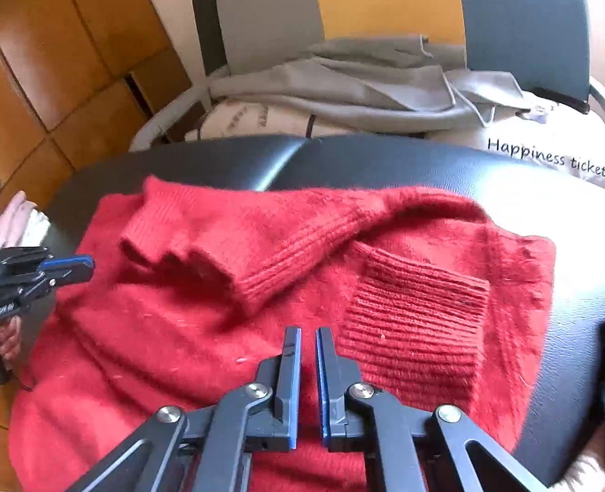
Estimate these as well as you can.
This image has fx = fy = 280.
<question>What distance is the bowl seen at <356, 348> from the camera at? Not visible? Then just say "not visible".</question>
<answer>not visible</answer>
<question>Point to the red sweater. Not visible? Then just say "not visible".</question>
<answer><287, 259></answer>
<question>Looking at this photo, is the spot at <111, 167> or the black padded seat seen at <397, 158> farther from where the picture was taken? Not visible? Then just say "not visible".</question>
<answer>The spot at <111, 167>, it's more distant.</answer>
